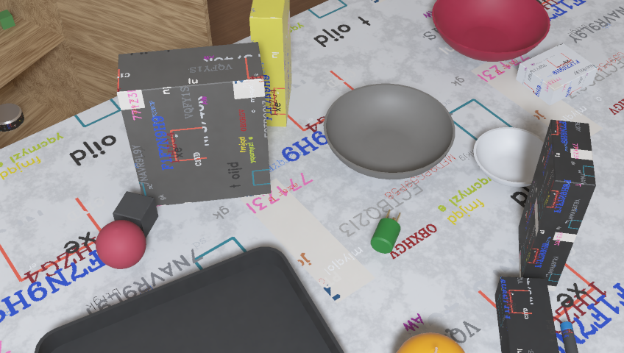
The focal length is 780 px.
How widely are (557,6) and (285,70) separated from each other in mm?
500

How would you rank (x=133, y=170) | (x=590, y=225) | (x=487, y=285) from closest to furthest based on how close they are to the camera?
(x=487, y=285), (x=590, y=225), (x=133, y=170)

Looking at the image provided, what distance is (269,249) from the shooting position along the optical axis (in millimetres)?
871

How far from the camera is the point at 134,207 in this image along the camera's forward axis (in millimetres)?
906

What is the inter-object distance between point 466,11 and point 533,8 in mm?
97

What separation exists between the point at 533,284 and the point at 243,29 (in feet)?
5.86

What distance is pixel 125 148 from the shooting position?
3.349ft

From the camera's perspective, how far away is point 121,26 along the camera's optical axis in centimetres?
179.8

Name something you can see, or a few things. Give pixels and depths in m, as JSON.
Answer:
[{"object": "box", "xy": [556, 201], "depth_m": 0.762}]

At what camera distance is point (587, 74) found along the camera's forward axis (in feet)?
3.53

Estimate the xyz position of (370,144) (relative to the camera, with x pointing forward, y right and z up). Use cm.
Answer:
(101.8, 7.6, 4.2)

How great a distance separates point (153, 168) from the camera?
904 millimetres

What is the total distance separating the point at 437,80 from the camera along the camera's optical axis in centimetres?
110.9

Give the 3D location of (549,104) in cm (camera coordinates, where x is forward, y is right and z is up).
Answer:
(107.1, 32.4, 9.9)

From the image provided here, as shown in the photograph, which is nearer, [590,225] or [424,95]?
[590,225]

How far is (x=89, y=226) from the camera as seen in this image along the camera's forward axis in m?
0.93

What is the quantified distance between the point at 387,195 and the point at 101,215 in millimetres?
347
